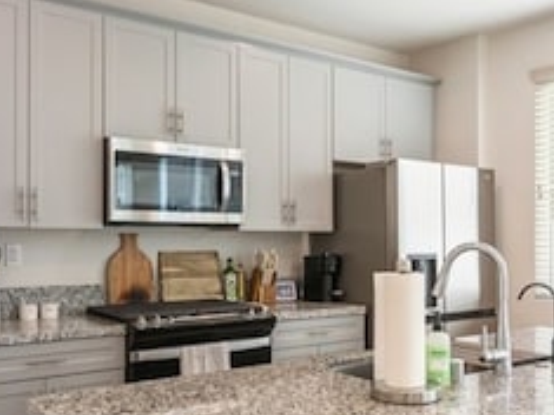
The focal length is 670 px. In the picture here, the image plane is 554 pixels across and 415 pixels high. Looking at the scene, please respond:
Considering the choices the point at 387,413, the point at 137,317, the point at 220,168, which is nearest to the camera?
the point at 387,413

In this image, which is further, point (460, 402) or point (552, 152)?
point (552, 152)

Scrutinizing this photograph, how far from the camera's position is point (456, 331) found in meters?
4.10

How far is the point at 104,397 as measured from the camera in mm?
1640

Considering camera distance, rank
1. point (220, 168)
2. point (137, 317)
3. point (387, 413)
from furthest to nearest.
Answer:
point (220, 168) > point (137, 317) > point (387, 413)

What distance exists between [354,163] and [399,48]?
112cm

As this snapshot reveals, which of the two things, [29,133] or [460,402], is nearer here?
[460,402]

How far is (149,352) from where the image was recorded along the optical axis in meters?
3.10

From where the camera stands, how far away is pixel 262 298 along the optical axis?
4100 mm

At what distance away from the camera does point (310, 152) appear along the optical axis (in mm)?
4156

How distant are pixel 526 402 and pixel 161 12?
10.4 feet

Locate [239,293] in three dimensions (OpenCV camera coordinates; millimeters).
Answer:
(-210, 524, 4069)

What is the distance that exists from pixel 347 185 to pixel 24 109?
6.21 feet

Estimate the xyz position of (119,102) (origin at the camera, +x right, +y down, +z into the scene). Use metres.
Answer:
(-0.77, -0.52, 3.51)

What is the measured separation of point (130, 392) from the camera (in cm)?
170

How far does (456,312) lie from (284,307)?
3.54 ft

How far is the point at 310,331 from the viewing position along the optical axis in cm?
372

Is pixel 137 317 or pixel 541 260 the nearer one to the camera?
pixel 137 317

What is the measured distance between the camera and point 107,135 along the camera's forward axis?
346 cm

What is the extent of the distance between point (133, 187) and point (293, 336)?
1146mm

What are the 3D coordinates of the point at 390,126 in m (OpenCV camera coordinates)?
(0.78, -0.54, 4.53)

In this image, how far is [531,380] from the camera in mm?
1748

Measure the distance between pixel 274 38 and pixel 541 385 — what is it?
3.19 metres
